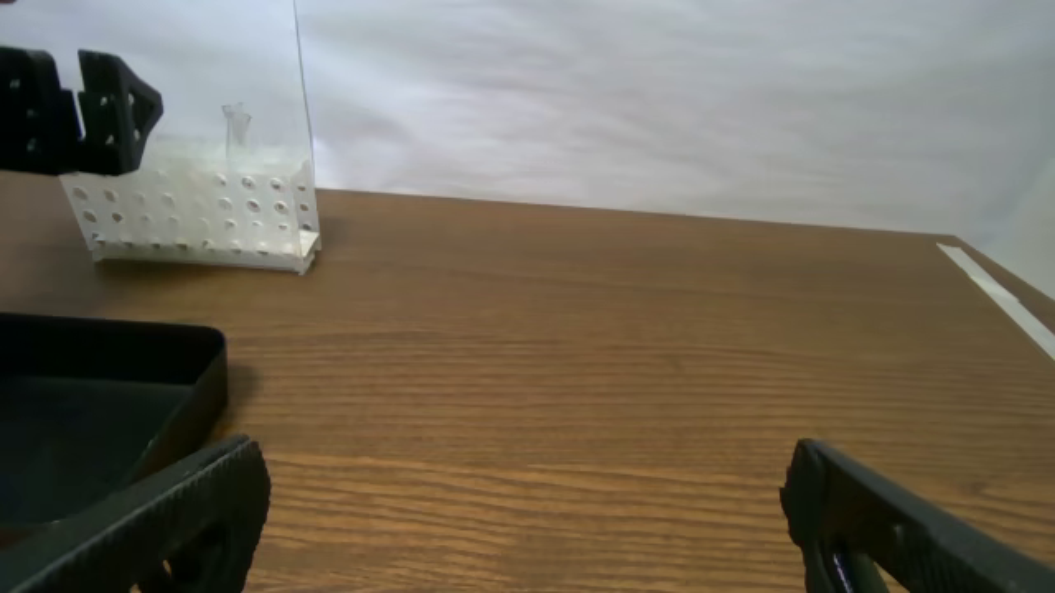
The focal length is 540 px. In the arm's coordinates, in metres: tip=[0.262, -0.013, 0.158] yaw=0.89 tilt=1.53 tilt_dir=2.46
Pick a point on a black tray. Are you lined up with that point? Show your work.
Black tray: pixel (111, 384)
Going straight down, the gripper lands: below the image
Error right in the image ≈ -0.251 m
Error up in the image ≈ 0.185 m
Image right, in the arm's axes = (cos(yaw), sin(yaw)) = (cos(0.89), sin(0.89)) = (0.629, 0.777)
Image up, in the arm's axes = (-sin(yaw), cos(yaw)) = (-0.777, 0.629)
Move = error right * image right + error up * image up = -0.251 * (0.629, 0.777) + 0.185 * (-0.777, 0.629) = (-0.302, -0.079) m
Target = tip + move = (0.262, -0.013) + (-0.302, -0.079) = (-0.040, -0.092) m
Length of the move = sqrt((-0.302)^2 + (-0.079)^2) = 0.312 m
Lined up (within 0.02 m)? 0.312 >= 0.02, so no
